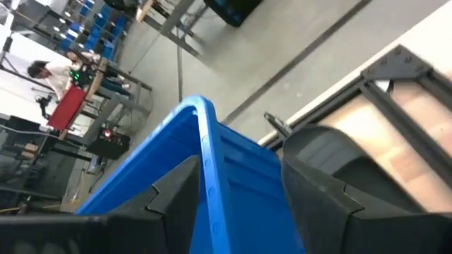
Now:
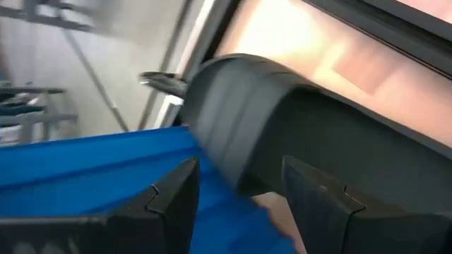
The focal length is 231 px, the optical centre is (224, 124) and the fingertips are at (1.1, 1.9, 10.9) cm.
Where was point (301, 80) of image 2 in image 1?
[369, 155]
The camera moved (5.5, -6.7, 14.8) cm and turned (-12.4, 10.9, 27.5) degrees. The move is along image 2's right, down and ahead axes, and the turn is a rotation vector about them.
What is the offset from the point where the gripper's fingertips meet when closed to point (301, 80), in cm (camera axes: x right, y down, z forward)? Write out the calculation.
Same point in image 1: (369, 155)
Lens distortion: small
Corrected for the turn = (369, 155) rotated by (12.4, -10.9, -27.5) degrees = (304, 50)
Shift in y = 50 - 80 = -30 px
Pixels from centre = 50 - 124 = -74 px
Depth = (focal length * move down - pixels from centre * move ahead) / shift = (231 * (-6.7) - (-74) * 14.8) / (-30) = (-1547.7 - (-1095.2)) / (-30) = -452.5 / (-30) = 15.1 cm
Right of the camera = (x - centre x) * depth / focal length = (301 - 224) * 15.1 / 231 = 5.0 cm
Down from the camera = (y - centre y) * depth / focal length = (80 - 124) * 15.1 / 231 = -2.9 cm
Offset = (right, down, depth) - fingertips = (5.0, -2.9, 15.1) - (1.1, 1.9, 10.9) = (3.9, -4.8, 4.2) cm
Between the fingers? no
